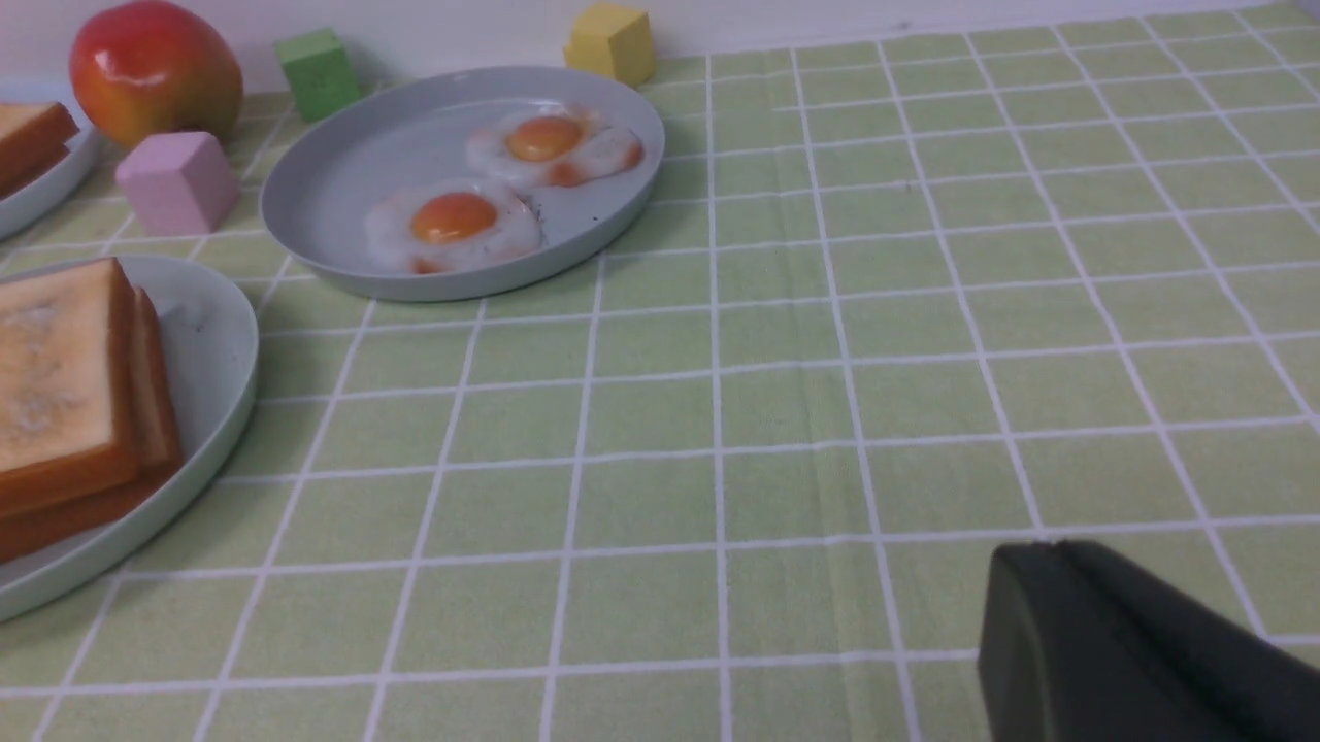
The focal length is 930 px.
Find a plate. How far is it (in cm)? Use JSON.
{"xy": [387, 145], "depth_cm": 49.1}
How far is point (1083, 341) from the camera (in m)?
0.341
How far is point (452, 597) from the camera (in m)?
0.284
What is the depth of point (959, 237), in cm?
39.4
